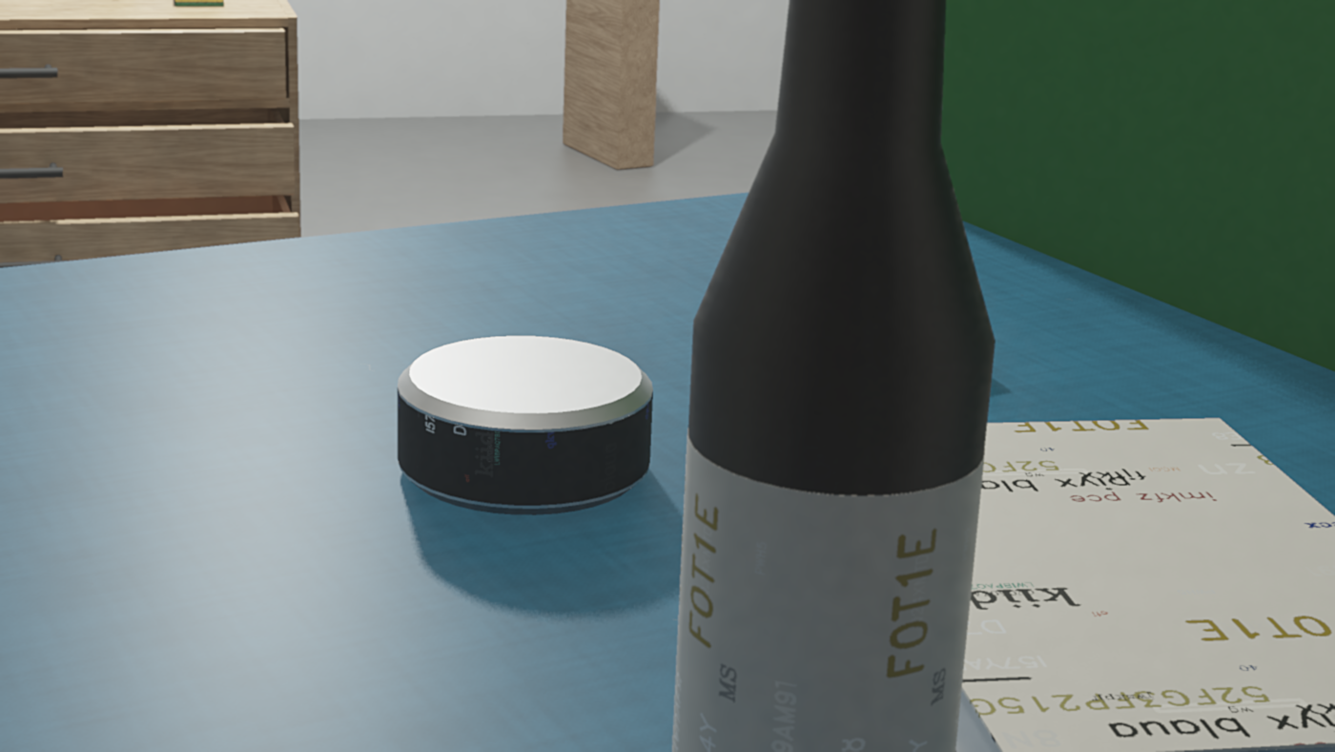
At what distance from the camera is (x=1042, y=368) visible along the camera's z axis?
828mm

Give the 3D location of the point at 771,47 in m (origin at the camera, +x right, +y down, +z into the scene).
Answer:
(0.215, -0.677, 4.282)

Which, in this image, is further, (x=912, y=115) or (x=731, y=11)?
(x=731, y=11)

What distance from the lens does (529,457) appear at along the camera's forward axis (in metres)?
0.66

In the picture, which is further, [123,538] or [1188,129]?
[1188,129]

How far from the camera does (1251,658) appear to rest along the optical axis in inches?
21.40

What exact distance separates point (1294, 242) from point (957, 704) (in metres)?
0.48

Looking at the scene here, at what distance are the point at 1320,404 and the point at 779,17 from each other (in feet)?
11.63

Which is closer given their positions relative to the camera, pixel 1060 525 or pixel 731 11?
pixel 1060 525

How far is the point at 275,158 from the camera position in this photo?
234.8cm

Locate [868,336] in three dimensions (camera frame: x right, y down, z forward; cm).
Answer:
(3.7, -0.7, 38.5)

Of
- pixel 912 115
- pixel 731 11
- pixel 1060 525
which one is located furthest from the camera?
pixel 731 11

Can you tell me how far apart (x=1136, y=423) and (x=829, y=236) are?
35.2 cm

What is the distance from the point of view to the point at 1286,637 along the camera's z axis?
1.827 feet

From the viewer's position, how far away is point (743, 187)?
3694 millimetres

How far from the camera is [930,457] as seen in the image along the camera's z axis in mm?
394

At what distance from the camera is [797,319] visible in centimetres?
38.7

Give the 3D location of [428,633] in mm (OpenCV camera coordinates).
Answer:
(-67, 72, 586)

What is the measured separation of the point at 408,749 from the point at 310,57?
3.63 meters

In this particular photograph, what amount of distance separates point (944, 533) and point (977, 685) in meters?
0.13

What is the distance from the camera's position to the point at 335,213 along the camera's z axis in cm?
341.6

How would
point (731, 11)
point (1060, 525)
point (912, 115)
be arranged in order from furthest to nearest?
point (731, 11) > point (1060, 525) > point (912, 115)

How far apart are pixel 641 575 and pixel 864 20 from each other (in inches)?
11.13
